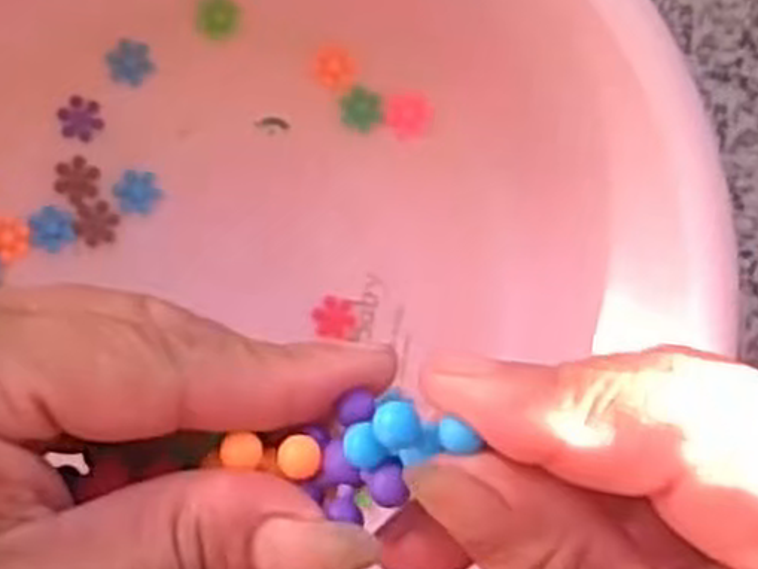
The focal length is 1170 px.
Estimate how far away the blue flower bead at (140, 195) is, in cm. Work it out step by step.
Edges: (112, 192), (163, 192)
Real span ≈ 2.9 cm
Apparent span = 163 - 112 = 51 px
Distance from the camera = focal length * real span / apparent span = 1170 * 2.9 / 51 = 66.5 cm
